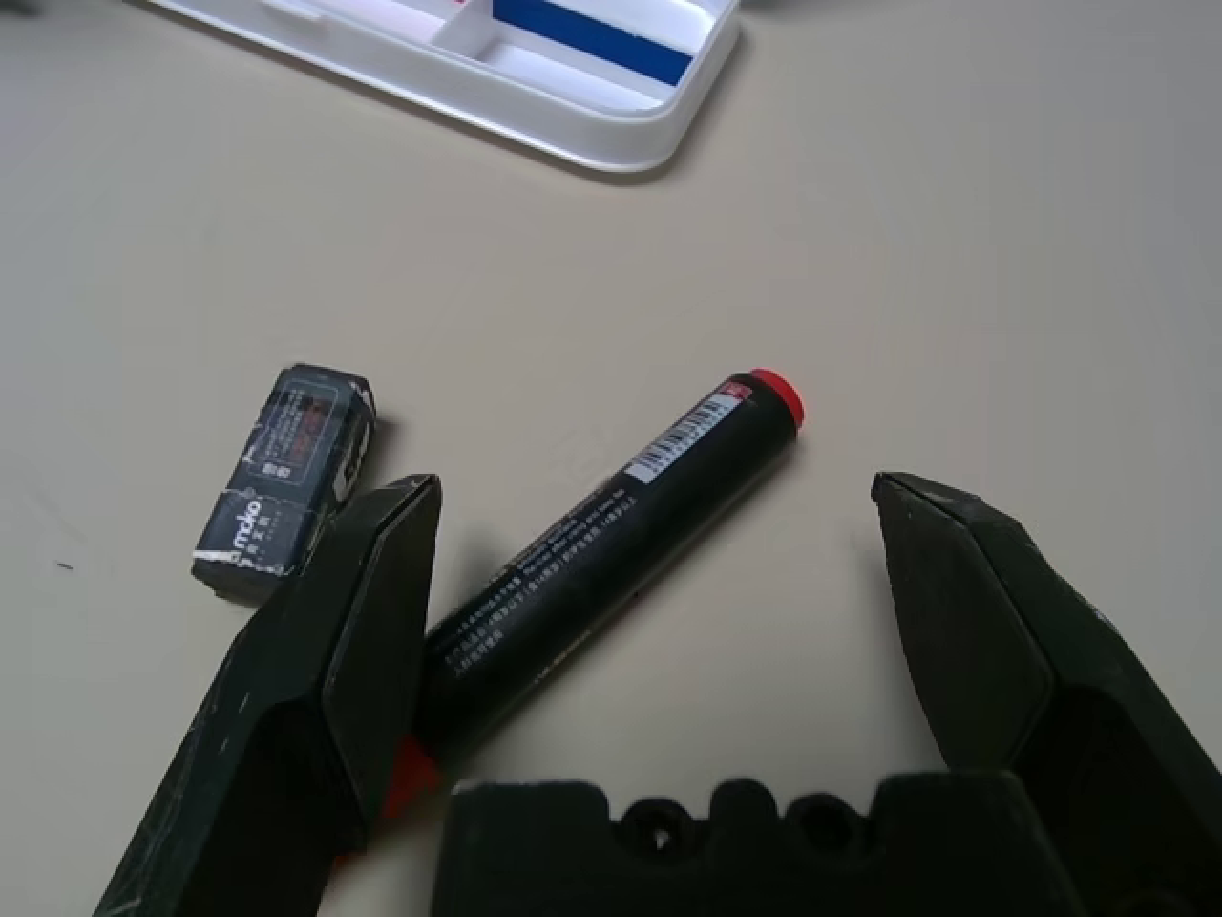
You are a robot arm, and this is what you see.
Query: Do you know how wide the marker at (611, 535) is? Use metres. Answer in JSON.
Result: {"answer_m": 0.019}
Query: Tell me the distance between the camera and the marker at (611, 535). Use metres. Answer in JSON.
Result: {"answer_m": 0.128}
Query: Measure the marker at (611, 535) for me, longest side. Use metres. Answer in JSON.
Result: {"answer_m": 0.091}
